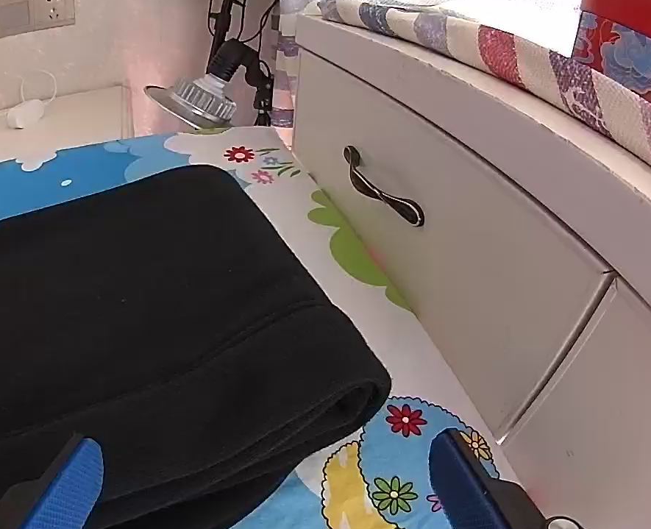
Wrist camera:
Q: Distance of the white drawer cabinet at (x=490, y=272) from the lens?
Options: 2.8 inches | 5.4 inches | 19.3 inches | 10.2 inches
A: 10.2 inches
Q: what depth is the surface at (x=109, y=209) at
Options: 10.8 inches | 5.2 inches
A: 10.8 inches
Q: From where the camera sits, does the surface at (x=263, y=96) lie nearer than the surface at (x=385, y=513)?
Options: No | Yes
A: No
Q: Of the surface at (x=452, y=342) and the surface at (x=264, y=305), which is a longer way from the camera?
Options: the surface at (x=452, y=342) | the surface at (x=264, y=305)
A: the surface at (x=452, y=342)
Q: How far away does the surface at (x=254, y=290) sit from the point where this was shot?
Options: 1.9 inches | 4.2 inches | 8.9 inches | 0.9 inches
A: 8.9 inches
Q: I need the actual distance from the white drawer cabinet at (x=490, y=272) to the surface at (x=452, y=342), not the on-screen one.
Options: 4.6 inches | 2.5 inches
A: 2.5 inches
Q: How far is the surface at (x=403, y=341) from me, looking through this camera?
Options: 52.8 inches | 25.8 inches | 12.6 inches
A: 12.6 inches
